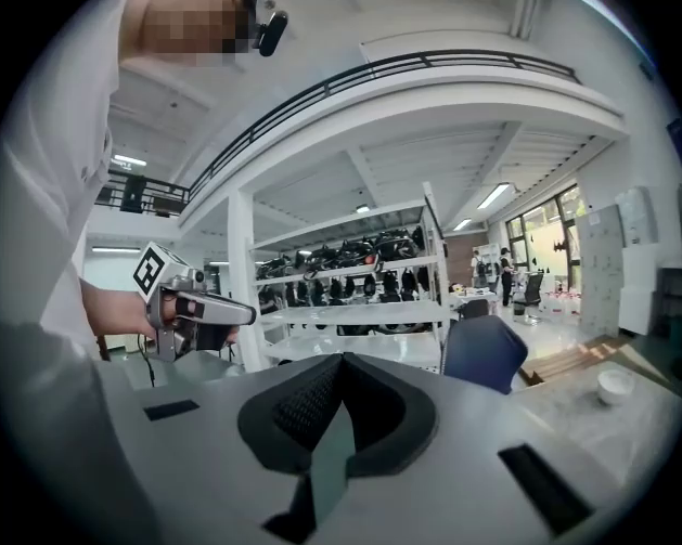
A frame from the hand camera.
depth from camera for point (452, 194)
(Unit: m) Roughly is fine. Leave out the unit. 2.9
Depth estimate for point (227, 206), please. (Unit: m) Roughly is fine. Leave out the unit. 2.1
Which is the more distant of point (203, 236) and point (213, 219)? point (203, 236)
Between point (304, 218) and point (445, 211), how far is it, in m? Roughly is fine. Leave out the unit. 3.7
